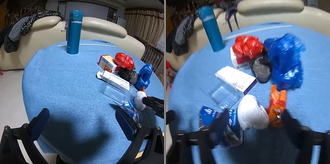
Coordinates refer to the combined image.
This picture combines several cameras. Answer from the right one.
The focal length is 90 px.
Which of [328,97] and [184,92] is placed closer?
[328,97]

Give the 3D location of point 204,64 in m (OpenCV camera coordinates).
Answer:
(-0.177, -0.069, 0.340)

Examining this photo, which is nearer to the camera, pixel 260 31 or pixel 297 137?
pixel 297 137

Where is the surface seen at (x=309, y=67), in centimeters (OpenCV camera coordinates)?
(16.9, -4.2, 21.2)

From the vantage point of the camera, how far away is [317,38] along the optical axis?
0.346 m

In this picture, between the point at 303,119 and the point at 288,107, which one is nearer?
the point at 303,119

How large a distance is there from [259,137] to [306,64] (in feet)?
0.737

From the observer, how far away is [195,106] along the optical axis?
20.2cm

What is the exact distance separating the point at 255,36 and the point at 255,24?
0.973 feet

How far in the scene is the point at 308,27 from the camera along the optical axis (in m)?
0.515

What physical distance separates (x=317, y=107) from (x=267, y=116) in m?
0.105

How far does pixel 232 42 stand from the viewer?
0.445 meters

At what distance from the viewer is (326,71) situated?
0.614ft

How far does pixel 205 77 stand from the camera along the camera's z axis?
10.84 inches

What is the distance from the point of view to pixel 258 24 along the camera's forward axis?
0.631 metres

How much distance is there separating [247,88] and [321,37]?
0.522 metres

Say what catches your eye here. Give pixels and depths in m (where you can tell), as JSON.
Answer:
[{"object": "clear tray", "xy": [223, 96]}, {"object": "blue wrapper", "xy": [208, 112], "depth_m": 0.161}, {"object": "orange bag", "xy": [276, 105], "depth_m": 0.136}, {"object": "blue bag", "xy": [286, 60], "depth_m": 0.139}, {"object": "white wad", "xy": [253, 114], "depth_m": 0.119}, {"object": "black bag", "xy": [262, 69], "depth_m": 0.181}]

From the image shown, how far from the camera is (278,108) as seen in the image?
0.131m
